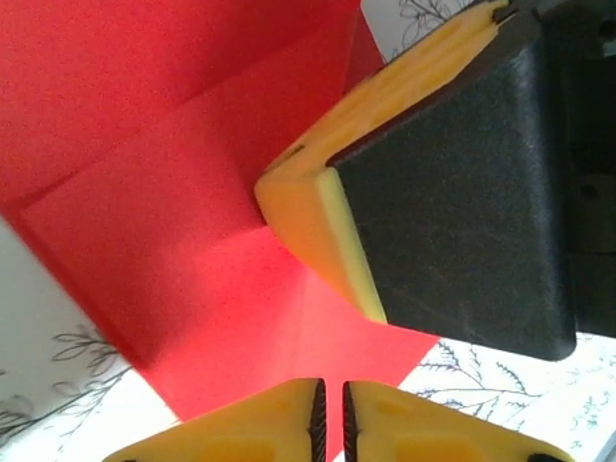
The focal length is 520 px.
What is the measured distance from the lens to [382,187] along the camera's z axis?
0.085 meters

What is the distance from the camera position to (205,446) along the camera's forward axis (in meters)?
0.069

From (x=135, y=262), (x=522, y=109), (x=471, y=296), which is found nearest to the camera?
(x=522, y=109)

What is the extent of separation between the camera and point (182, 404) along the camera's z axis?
0.122 m

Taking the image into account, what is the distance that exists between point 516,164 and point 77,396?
3.77 inches

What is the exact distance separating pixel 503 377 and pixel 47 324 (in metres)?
0.158

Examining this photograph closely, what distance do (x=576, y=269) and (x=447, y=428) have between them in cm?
3.9

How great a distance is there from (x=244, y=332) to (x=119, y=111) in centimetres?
5.9

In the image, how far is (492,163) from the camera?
76mm

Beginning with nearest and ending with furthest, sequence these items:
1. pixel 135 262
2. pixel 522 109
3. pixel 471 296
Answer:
pixel 522 109 < pixel 471 296 < pixel 135 262

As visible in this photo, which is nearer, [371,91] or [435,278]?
[435,278]

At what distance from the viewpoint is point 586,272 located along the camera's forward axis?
89mm

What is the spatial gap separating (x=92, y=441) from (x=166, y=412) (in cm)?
1.6

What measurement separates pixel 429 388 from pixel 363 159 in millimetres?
112

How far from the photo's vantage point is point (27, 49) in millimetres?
95

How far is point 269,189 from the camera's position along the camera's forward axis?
0.111m

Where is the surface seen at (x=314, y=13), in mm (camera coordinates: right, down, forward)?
(2, -54, 127)

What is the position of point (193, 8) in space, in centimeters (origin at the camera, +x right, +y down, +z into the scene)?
(-2.5, -4.8, 11.0)

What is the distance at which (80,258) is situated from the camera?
105 millimetres

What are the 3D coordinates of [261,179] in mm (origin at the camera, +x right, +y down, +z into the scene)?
(-11, -12, 118)

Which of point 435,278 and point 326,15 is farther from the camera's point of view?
point 326,15

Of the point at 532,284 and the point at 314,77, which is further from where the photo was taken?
the point at 314,77

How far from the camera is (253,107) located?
12.2cm
